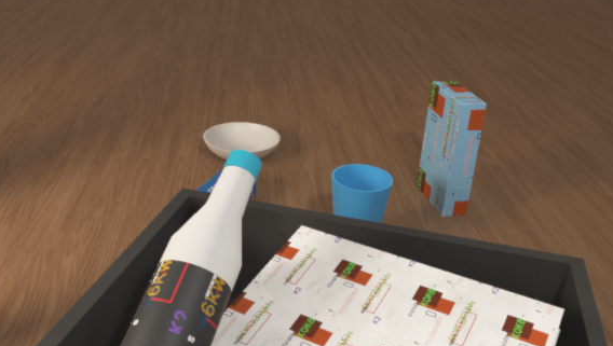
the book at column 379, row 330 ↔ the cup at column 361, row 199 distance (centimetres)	27.7
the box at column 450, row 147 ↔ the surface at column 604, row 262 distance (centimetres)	24.1
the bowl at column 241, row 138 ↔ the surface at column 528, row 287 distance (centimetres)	58.4
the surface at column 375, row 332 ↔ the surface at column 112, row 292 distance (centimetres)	21.4
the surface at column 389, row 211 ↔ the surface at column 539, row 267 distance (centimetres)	32.0
